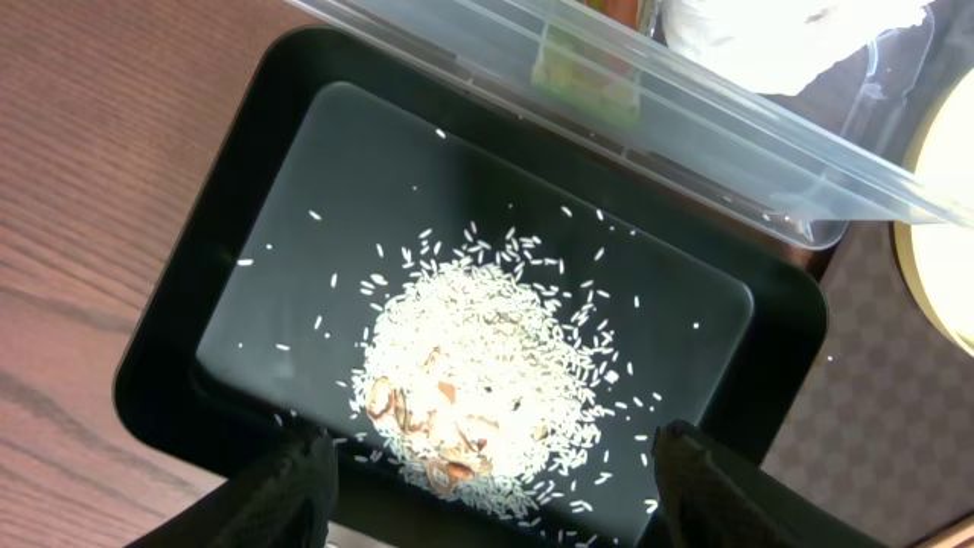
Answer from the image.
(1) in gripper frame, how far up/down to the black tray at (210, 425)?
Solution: You'd move 3.6 in down.
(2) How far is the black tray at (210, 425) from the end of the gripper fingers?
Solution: It measures 7.4 in.
